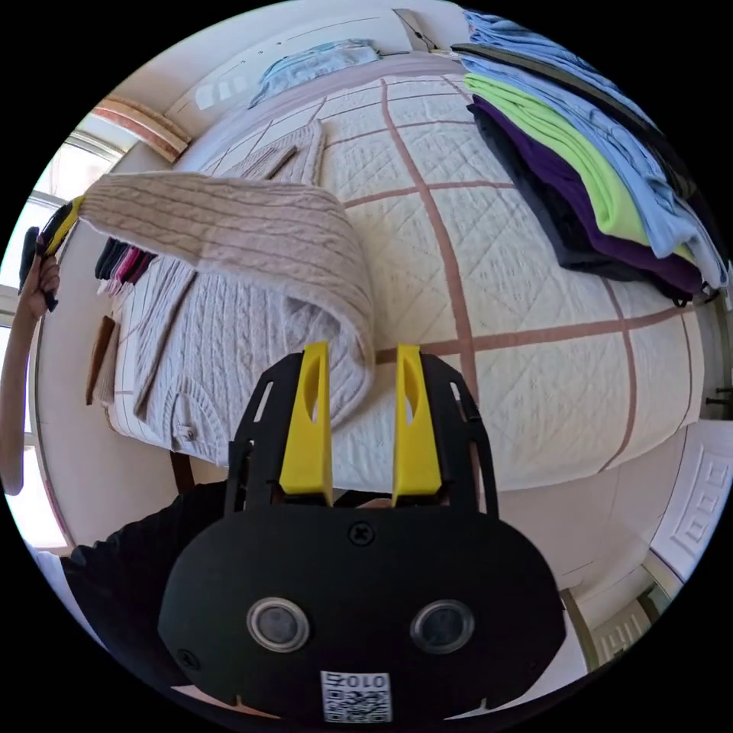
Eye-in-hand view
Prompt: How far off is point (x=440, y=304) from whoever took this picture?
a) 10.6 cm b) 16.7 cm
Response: b)

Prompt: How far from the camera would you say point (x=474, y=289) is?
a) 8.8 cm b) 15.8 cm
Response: b)

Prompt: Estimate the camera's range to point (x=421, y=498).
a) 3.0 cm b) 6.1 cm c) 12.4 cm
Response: b)

